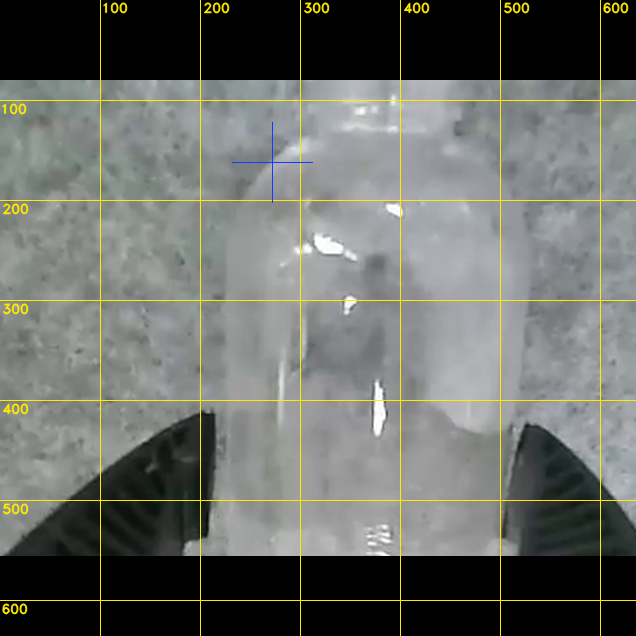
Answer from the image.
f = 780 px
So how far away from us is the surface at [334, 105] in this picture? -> 5.0 inches
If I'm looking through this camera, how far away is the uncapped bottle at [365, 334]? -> 5.1 inches
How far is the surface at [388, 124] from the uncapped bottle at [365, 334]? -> 1.3 inches
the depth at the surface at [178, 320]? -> 5.2 inches
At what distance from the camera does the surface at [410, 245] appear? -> 5.0 inches
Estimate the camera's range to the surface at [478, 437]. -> 5.5 inches
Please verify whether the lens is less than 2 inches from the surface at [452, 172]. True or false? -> False
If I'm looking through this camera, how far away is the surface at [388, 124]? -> 4.9 inches
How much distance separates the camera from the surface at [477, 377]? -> 5.3 inches
